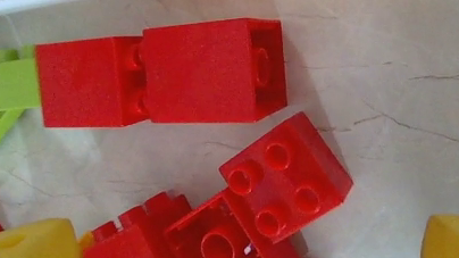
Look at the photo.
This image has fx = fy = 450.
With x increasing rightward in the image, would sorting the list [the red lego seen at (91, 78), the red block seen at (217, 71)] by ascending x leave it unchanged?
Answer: yes
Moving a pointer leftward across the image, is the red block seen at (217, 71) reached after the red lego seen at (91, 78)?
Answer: no
